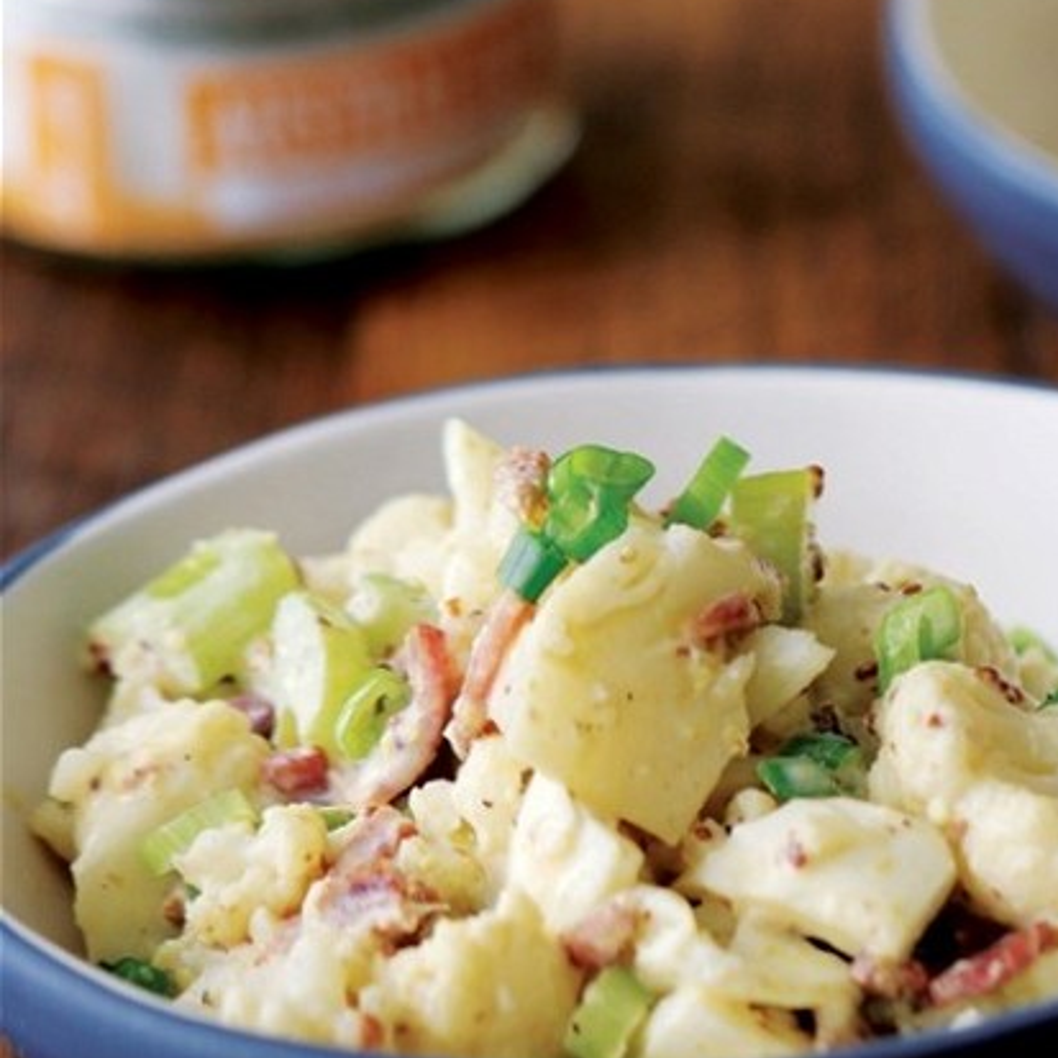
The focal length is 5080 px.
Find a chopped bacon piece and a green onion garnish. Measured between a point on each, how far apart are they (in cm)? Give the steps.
Chopped bacon piece: at (408, 723), depth ≈ 56.0 cm
Green onion garnish: at (575, 516), depth ≈ 55.2 cm
Gap across the image ≈ 3.0 cm
Depth gap = 56.0 - 55.2 = 0.8 cm
Total distance = sqrt(gap across the image^2 + depth gap^2) = sqrt(3.0^2 + 0.8^2) = 3.1 cm
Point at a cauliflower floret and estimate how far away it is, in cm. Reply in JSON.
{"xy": [639, 675], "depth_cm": 53.7}
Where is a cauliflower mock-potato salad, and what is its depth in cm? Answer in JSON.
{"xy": [618, 780], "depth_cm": 53.3}
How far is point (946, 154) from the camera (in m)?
0.752
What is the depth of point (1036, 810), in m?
0.529
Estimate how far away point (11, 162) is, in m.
0.800
